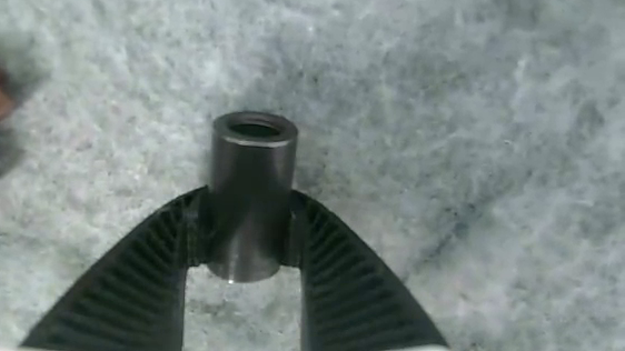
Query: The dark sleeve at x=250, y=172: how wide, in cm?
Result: Side to side, the width of the dark sleeve at x=250, y=172 is about 1.7 cm.
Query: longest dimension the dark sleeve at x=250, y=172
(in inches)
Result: The object referred to as the dark sleeve at x=250, y=172 is roughly 1.5 in long.
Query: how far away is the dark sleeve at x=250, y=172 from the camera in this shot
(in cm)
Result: Seen from the camera, the dark sleeve at x=250, y=172 lies at a depth of 10.1 cm.
